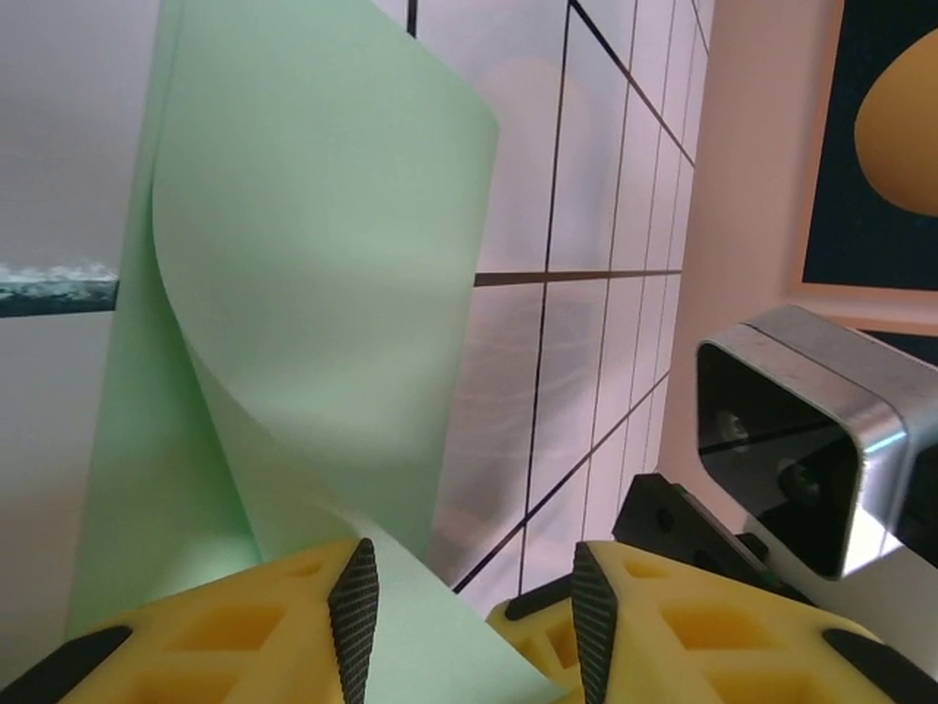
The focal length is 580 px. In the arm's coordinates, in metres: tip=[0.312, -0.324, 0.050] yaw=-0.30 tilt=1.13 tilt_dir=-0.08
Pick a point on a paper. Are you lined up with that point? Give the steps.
Paper: at (324, 157)
Spot straight below the gripper: (343, 528)
Offset right in the picture: about 0.018 m, after correcting for the viewing angle (in raw pixels, the point is left of the landing spot)
Offset up in the picture: about 0.065 m
Picture right, in the arm's axes = (cos(yaw), sin(yaw)) = (cos(-0.30), sin(-0.30)) = (0.955, -0.296)
Picture up, in the arm's axes = (-sin(yaw), cos(yaw)) = (0.296, 0.955)
Move = offset right * picture right + offset up * picture up = 0.018 * (0.955, -0.296) + 0.065 * (0.296, 0.955) = (0.036, 0.057) m
New position = tip + move = (0.312, -0.324) + (0.036, 0.057) = (0.348, -0.267) m
Length of the move = sqrt(0.036^2 + 0.057^2) = 0.067 m
Lined up (within 0.02 m)? 0.067 >= 0.02, so no
